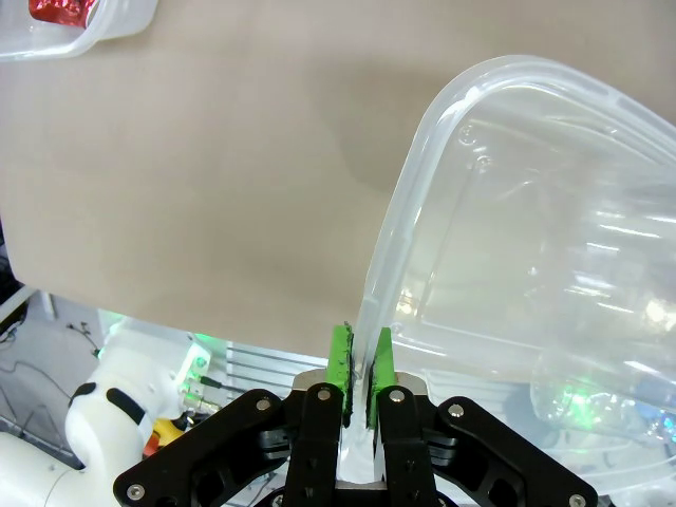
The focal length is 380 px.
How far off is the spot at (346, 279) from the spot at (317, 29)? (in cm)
22.0cm.
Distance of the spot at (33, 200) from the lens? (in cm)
33.5cm.
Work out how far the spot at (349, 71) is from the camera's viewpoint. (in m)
0.275m.
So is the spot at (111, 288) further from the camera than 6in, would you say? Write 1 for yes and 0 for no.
1
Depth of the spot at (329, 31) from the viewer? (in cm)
26.1cm.
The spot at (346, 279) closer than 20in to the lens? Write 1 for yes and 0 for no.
1
